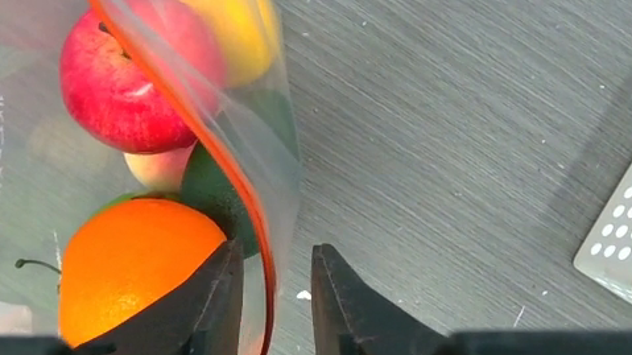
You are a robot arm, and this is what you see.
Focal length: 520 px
In the pointing direction, the distance still to close between the jaws and the food at (112, 99) is 10 centimetres.
The distance separating the orange fruit at (129, 256) from the fingertips is 9 centimetres.
The food at (112, 99) is positioned to the gripper's left.
